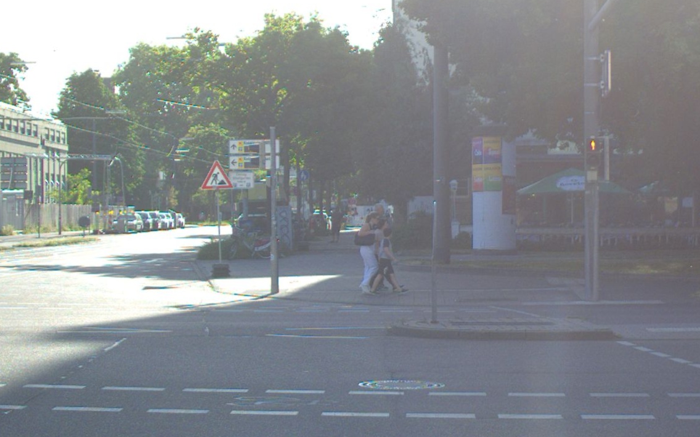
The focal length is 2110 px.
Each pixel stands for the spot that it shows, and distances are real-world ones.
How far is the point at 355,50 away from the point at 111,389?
5970 cm

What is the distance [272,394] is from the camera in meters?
18.1

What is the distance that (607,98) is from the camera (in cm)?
4051

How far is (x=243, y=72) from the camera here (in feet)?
249

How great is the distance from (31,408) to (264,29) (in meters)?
62.1

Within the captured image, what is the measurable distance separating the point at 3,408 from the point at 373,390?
3.52 m

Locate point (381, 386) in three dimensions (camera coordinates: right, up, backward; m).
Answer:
(0.28, -1.49, -18.72)

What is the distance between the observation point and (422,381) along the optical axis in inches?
764

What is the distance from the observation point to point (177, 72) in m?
79.2

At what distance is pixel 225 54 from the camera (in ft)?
255

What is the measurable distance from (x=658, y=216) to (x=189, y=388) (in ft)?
197

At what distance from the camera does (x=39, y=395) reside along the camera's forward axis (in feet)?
57.7

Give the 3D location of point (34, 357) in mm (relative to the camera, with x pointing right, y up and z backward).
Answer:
(-3193, -1401, -21491)

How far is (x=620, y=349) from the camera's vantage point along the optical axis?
900 inches

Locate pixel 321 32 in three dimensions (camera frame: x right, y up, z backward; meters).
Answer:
(-1.00, 6.65, -76.06)

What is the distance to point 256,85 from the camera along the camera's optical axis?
7671 centimetres
